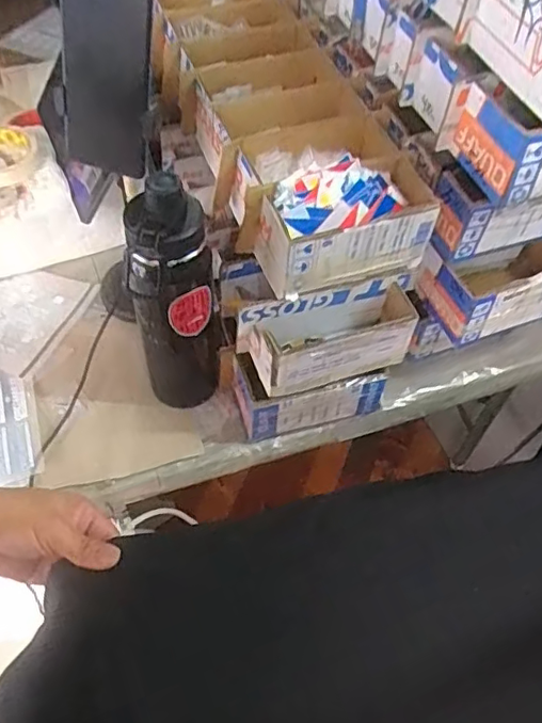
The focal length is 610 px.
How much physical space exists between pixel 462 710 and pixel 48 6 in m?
1.43

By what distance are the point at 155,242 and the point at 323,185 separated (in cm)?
17.7

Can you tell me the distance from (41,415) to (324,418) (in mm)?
322

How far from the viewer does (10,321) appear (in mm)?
784

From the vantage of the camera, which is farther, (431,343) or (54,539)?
(431,343)

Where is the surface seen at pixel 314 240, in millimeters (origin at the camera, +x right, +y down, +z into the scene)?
(38, -105, 549)

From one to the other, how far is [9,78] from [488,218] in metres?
1.02

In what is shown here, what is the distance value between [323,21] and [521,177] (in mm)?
374

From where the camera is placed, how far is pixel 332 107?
2.238 ft

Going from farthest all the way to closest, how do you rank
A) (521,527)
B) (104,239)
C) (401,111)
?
(104,239) > (401,111) > (521,527)

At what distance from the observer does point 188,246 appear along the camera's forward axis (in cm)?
52.9

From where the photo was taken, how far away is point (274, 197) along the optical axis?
0.58m

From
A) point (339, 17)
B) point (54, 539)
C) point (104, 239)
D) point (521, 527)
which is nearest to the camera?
point (54, 539)

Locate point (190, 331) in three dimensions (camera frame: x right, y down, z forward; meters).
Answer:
(-0.079, -0.029, 0.610)

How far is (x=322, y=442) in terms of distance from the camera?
722mm

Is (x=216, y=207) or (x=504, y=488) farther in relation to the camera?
(x=216, y=207)

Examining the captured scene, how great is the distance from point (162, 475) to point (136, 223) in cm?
28.5

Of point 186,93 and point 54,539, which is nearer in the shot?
point 54,539

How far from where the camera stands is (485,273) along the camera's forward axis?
30.14 inches

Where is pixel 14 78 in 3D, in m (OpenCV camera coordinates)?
(-0.489, -0.538, 1.225)

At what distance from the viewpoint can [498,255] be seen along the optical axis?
0.76 metres

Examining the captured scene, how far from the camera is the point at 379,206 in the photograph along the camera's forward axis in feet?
1.96

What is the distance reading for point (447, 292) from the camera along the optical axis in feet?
2.21
